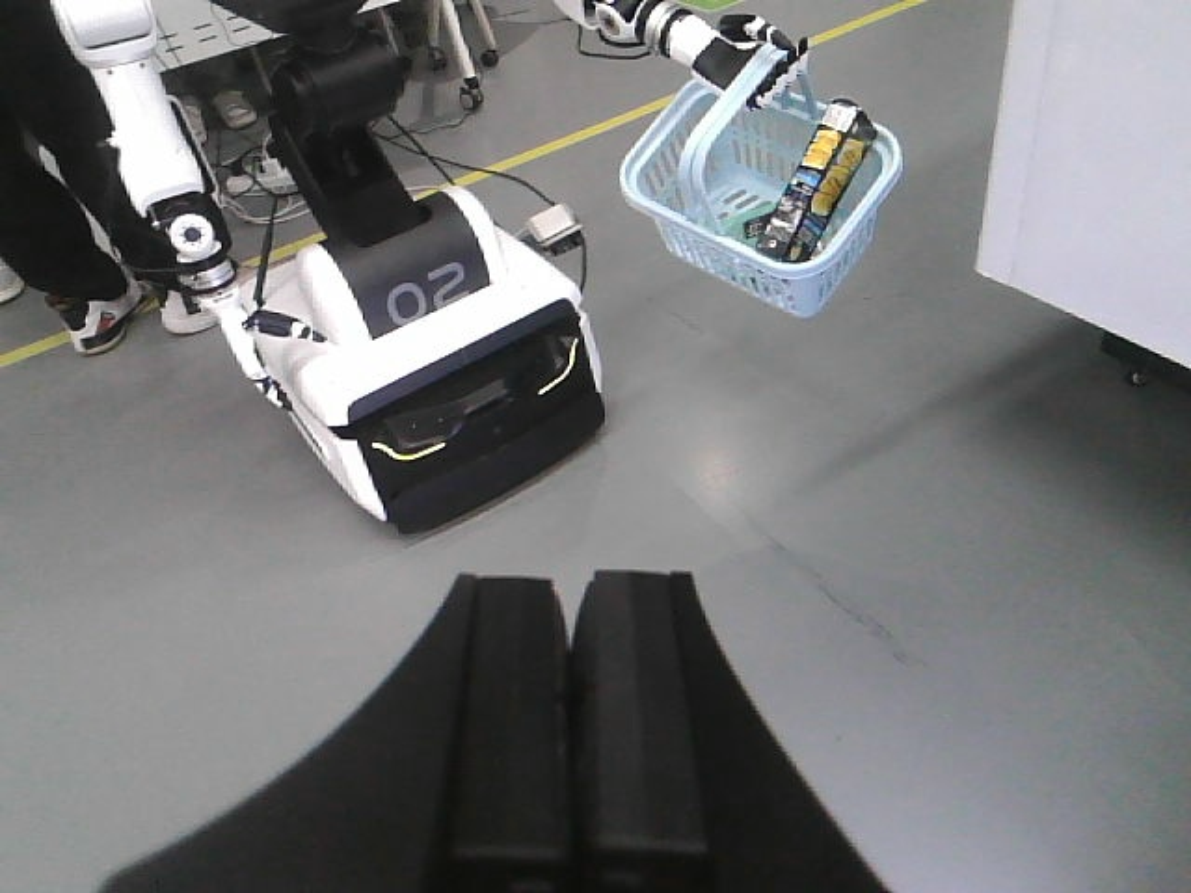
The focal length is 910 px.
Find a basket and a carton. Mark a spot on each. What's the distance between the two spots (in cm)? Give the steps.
Basket: pixel (773, 278), depth ≈ 107.2 cm
Carton: pixel (829, 164), depth ≈ 104.8 cm
Offset in the image plane ≈ 13.9 cm
Depth offset = 107.2 - 104.8 = 2.4 cm
Distance = √(offset in the image plane² + depth offset²) = √(13.9² + 2.4²) = 14.1 cm
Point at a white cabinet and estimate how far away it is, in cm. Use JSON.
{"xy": [1097, 168], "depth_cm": 95.9}
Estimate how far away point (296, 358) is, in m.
1.325
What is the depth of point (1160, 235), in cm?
93.6
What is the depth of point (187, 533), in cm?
152.1
